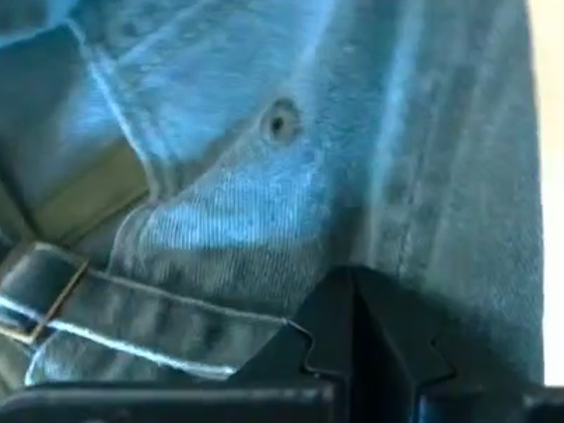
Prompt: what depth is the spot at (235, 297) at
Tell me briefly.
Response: In this image, the depth of the spot at (235, 297) is roughly 10.5 centimeters.

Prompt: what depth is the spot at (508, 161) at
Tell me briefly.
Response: In this image, the depth of the spot at (508, 161) is roughly 9.4 centimeters.

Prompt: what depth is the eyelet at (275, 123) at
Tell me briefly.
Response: In this image, the depth of the eyelet at (275, 123) is roughly 10.3 centimeters.

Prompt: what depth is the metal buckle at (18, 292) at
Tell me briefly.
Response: In this image, the depth of the metal buckle at (18, 292) is roughly 10.8 centimeters.

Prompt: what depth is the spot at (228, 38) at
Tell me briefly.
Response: In this image, the depth of the spot at (228, 38) is roughly 10.4 centimeters.

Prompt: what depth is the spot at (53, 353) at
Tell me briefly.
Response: In this image, the depth of the spot at (53, 353) is roughly 10.7 centimeters.

